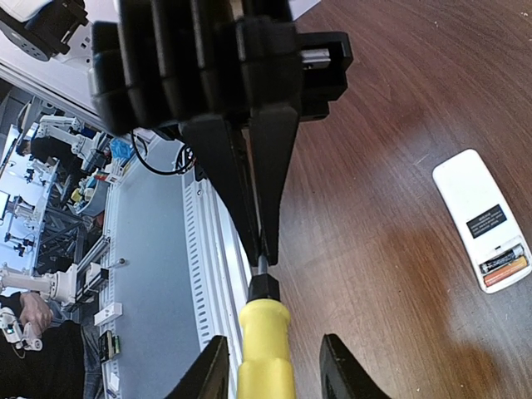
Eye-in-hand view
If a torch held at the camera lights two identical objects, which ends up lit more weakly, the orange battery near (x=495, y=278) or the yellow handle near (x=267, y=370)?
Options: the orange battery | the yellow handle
the orange battery
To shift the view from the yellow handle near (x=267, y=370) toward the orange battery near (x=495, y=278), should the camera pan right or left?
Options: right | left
right
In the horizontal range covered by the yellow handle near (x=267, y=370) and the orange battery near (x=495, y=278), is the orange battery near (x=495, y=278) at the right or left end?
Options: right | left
right
